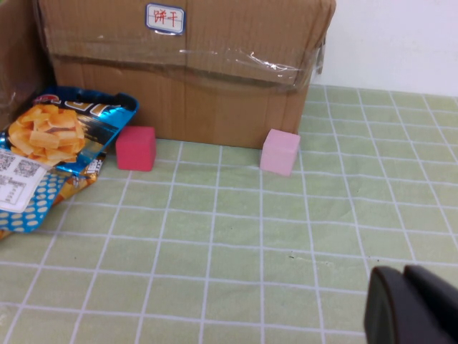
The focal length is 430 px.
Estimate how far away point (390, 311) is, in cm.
9.4
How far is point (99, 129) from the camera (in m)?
0.468
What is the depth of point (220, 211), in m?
0.471
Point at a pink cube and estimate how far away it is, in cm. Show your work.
Location: (279, 151)
Opposite edges: (274, 173), (284, 132)
Size in the image = sqrt((284 - 274)**2 + (173 - 132)**2) = 42 px
Real size ~ 5.2 cm
Depth = focal length * real size / size in the image = 430 * 5.2 / 42 = 53.2 cm
